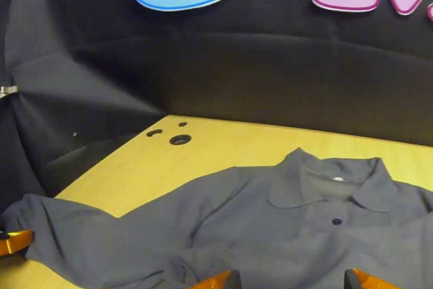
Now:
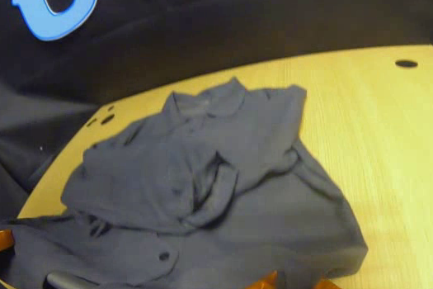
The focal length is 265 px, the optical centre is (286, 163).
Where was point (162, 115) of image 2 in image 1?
[281, 175]
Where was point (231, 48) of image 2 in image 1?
[372, 113]
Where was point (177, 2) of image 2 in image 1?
[345, 35]
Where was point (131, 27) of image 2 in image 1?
[269, 40]
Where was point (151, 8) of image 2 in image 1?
[309, 28]
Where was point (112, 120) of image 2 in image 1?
[187, 143]
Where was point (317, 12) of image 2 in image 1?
out of view
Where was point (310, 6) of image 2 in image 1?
out of view
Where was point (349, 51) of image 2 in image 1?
out of view
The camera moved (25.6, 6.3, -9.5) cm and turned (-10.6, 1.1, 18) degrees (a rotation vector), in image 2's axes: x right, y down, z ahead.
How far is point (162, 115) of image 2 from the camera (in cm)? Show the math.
Match in image 1: (281, 175)
Lens distortion: too large to triangulate
Depth by eye ≈ 54.2 cm
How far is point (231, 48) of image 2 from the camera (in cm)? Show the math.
Match in image 1: (372, 113)
Lens distortion: too large to triangulate
Depth by eye ≈ 61.0 cm
